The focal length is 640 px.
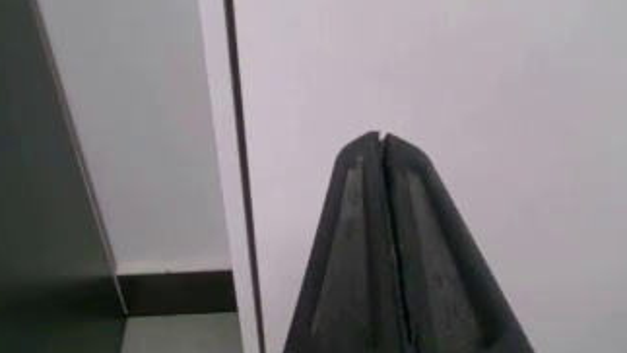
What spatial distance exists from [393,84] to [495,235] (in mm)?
117

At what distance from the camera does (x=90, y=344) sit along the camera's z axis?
646 mm

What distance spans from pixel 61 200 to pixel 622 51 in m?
0.48

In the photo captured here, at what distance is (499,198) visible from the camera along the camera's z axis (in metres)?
0.32

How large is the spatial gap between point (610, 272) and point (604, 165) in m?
0.09

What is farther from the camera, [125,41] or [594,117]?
[125,41]

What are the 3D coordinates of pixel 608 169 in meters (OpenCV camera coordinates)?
(0.148, -0.003, 0.314)

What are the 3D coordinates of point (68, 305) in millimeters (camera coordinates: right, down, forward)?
(-227, 120, 594)

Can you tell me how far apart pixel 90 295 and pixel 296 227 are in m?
0.41

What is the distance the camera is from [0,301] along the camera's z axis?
17.95 inches

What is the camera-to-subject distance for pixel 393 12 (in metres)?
0.25

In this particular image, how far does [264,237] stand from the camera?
12.76 inches

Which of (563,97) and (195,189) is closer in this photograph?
(563,97)

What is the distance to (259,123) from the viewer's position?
10.92 inches

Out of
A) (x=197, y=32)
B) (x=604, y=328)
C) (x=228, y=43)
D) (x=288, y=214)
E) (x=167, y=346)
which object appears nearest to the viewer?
(x=228, y=43)

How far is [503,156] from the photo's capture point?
30.2 cm

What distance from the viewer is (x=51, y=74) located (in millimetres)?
568

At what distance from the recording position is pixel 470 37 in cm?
25.9

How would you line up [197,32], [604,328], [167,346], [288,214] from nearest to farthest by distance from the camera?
[288,214] < [604,328] < [197,32] < [167,346]

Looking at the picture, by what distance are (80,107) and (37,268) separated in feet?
0.53

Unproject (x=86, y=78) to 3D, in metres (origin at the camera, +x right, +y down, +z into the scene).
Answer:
(-0.207, -0.089, 0.586)

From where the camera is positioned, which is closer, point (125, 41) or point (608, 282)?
point (608, 282)

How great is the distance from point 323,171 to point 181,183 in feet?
1.31
